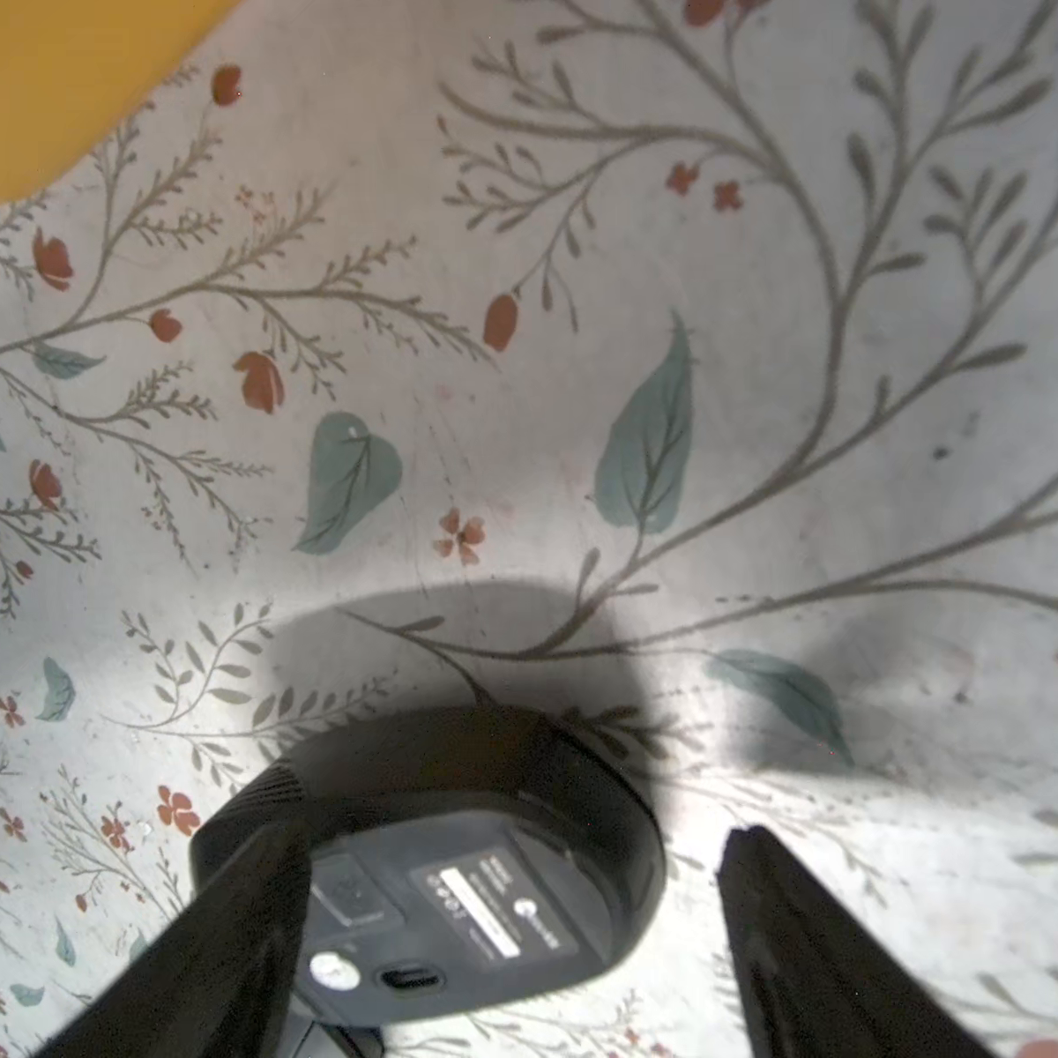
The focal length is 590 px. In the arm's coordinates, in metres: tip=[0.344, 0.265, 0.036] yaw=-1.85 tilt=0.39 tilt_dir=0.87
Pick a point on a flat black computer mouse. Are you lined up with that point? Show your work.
Flat black computer mouse: pixel (460, 878)
Going straight down, the gripper lands at: (532, 836)
Offset right in the image ≈ -0.012 m
Offset up in the image ≈ -0.011 m
Image right, in the arm's axes = (cos(yaw), sin(yaw)) = (cos(-1.85), sin(-1.85)) = (-0.276, -0.961)
Image up, in the arm's axes = (-sin(yaw), cos(yaw)) = (0.961, -0.276)
Move = offset right × image right + offset up × image up = -0.012 × (-0.276, -0.961) + (-0.011) × (0.961, -0.276) = (-0.007, 0.015) m
Goal = tip + move = (0.344, 0.265) + (-0.007, 0.015) = (0.337, 0.280) m
Length of the move = √((-0.007)² + 0.015²) = 0.017 m
Lined up (within 0.02 m)? 0.017 < 0.02, so yes
